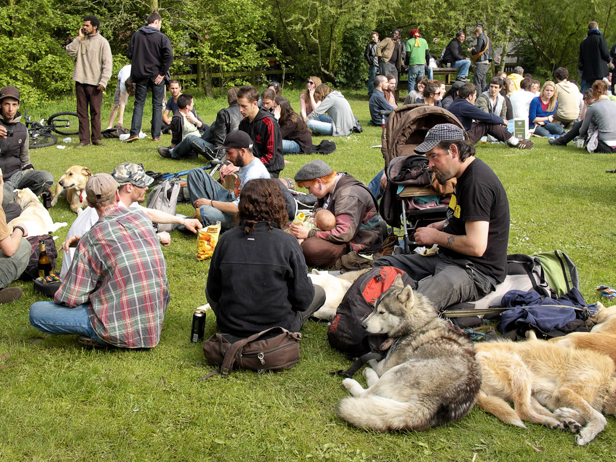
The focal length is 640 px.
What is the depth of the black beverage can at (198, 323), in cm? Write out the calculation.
Opposite edges: (200, 308), (196, 342)
Actual size: about 25.9 cm
Apparent size = sqrt((200 - 196)^2 + (342 - 308)^2) = 34 px
Distance = focal length * actual size / apparent size = 640 * 25.9 / 34 = 487.5 cm
